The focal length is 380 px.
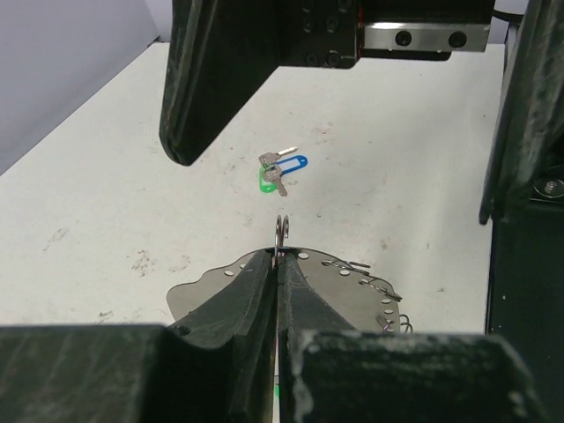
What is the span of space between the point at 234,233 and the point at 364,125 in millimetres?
234

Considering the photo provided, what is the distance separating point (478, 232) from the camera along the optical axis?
0.375 m

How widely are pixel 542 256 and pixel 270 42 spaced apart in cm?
32.5

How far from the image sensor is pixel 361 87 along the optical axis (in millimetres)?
582

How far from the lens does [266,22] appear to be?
150 mm

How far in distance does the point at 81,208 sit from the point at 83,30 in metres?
0.422

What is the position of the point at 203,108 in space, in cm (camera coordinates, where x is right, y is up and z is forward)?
(-2.5, 3.3, 12.3)

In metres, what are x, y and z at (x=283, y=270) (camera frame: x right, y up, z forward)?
(0.001, -0.019, 0.121)

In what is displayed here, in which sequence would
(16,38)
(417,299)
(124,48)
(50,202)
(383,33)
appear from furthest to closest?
(124,48) > (16,38) > (50,202) > (417,299) > (383,33)

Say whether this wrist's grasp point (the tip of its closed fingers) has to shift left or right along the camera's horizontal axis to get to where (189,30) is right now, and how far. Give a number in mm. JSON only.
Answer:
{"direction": "left", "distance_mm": 26}

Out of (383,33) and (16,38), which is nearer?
(383,33)

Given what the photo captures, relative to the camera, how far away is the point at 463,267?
353 millimetres

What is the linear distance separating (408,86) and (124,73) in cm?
55.5

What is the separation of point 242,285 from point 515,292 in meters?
0.313

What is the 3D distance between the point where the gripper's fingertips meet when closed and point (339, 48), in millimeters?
89

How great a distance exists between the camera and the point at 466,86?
1.762 ft

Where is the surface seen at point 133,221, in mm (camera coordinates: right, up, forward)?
(-186, -13, 481)

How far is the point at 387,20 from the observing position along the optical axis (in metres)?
0.149

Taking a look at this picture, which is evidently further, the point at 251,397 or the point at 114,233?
the point at 114,233

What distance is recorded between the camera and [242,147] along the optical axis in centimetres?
53.9

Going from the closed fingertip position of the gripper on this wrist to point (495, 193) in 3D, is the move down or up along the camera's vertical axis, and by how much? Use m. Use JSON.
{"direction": "up", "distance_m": 0.023}

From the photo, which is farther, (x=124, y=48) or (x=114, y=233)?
(x=124, y=48)

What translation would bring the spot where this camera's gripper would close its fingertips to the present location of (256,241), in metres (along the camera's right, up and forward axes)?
(-0.025, -0.015, 0.272)

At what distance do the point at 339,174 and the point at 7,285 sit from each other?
1.361 ft

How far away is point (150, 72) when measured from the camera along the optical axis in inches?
29.80

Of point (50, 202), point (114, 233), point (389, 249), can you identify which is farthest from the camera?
point (50, 202)

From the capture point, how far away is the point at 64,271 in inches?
17.52
